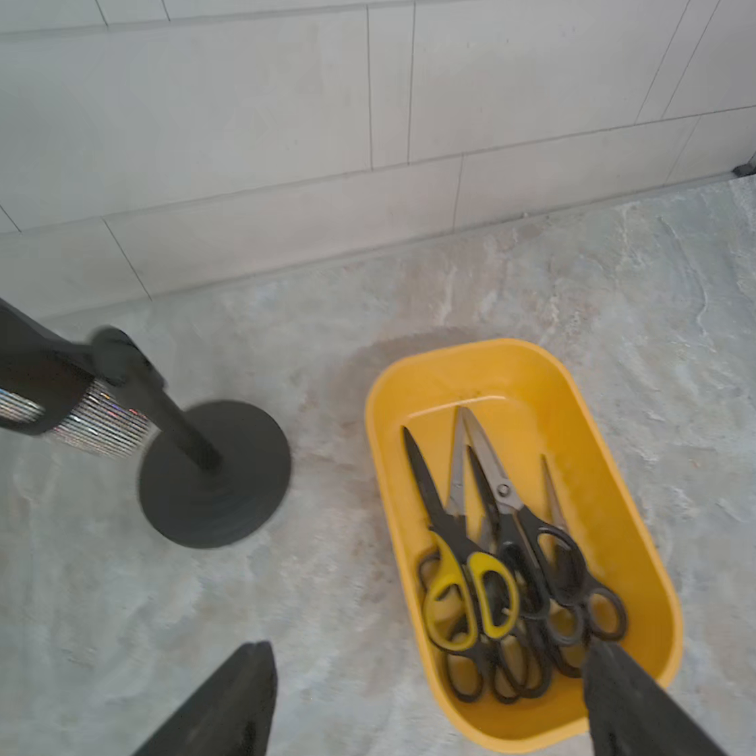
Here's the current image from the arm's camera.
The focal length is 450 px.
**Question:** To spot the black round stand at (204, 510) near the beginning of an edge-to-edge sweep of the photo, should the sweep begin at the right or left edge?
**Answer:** left

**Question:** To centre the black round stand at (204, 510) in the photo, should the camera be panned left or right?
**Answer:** left

